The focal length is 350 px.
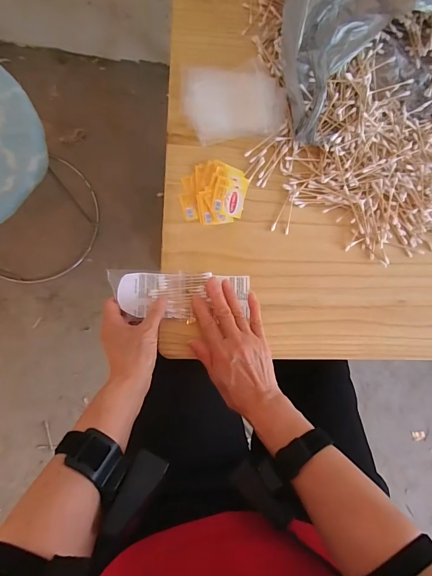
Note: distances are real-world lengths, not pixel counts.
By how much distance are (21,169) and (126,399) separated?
1.240ft

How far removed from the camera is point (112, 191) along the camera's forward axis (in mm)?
926

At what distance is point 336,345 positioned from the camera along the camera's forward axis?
47.1 cm

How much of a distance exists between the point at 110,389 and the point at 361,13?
21.90 inches

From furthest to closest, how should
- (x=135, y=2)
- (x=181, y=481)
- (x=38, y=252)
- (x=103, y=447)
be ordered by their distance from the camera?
(x=38, y=252) > (x=135, y=2) > (x=181, y=481) > (x=103, y=447)

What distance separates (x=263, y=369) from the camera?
0.406 meters

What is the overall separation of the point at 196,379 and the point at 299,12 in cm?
46.6

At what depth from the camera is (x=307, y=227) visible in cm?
48.6

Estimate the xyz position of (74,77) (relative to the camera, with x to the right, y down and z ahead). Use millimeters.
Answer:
(-359, -535, 894)

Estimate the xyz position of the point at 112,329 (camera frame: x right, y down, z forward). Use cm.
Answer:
(-11.6, 4.6, 39.3)

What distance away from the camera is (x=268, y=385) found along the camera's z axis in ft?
1.304

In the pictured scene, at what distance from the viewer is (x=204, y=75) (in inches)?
18.03

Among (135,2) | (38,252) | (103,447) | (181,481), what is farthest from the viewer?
(38,252)

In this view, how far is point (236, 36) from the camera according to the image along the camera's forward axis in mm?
485

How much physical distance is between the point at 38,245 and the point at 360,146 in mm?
775

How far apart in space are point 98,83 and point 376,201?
0.794m

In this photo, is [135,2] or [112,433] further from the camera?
[135,2]

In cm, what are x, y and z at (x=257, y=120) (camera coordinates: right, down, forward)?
(5.5, -22.1, 46.2)

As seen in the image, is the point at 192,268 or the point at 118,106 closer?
the point at 192,268

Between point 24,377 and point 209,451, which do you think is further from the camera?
point 24,377

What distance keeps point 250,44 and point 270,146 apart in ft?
0.477

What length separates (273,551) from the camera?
0.328 meters

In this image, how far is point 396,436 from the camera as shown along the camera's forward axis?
98.1 centimetres
